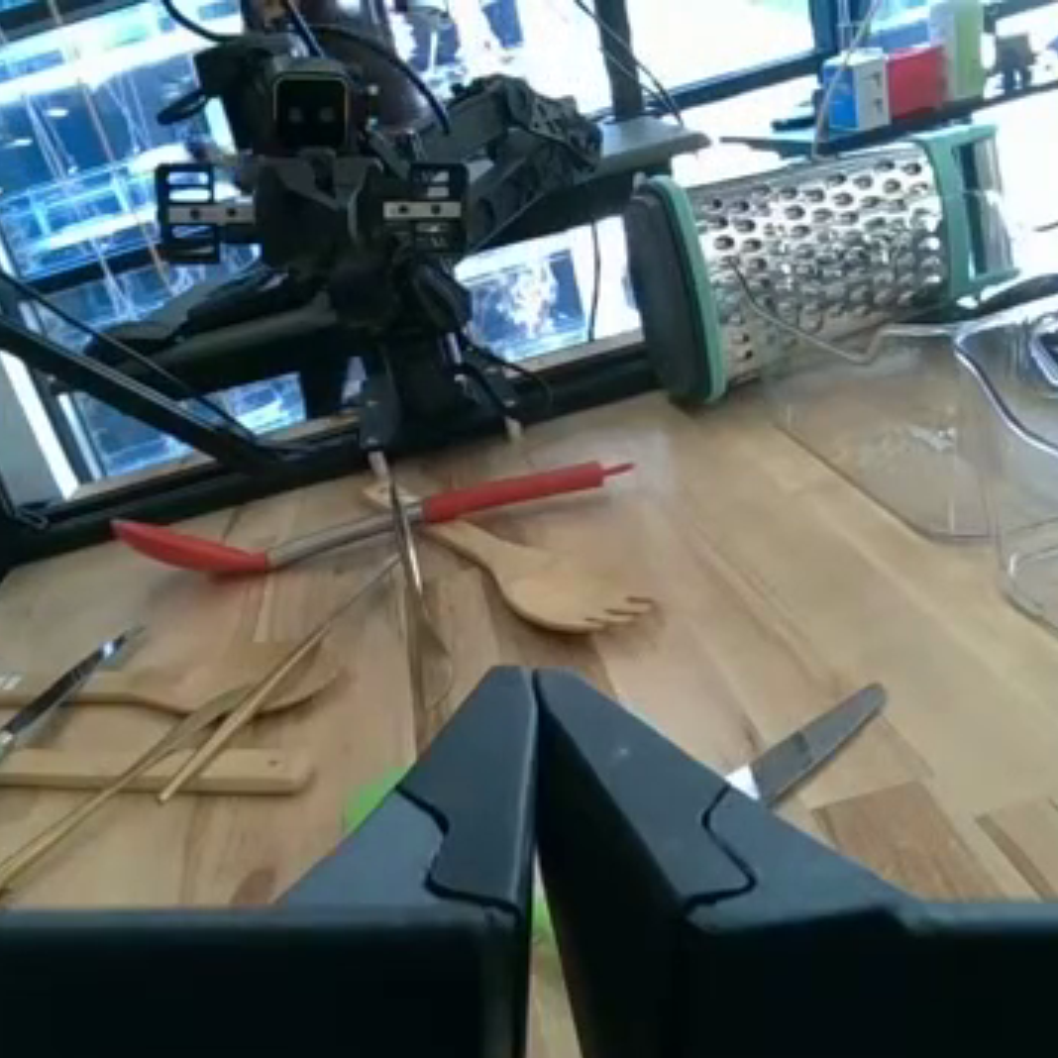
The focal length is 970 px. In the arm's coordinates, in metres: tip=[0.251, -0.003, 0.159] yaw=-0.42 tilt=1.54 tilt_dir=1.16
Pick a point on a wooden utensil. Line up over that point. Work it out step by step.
Wooden utensil: at (554, 592)
Going straight down, the gripper lands: below the picture
Error right in the picture ≈ -0.002 m
Error up in the picture ≈ 0.354 m
Picture right, in the arm's axes = (cos(yaw), sin(yaw)) = (cos(-0.42), sin(-0.42)) = (0.913, -0.408)
Picture up, in the arm's axes = (-sin(yaw), cos(yaw)) = (0.408, 0.913)
Move = error right × picture right + error up × picture up = -0.002 × (0.913, -0.408) + 0.354 × (0.408, 0.913) = (0.143, 0.324) m
Target = tip + move = (0.251, -0.003) + (0.143, 0.324) = (0.394, 0.321) m
Length of the move = √(0.143² + 0.324²) = 0.354 m
Lined up before moving (within 0.02 m)? 0.354 ≥ 0.02, so no
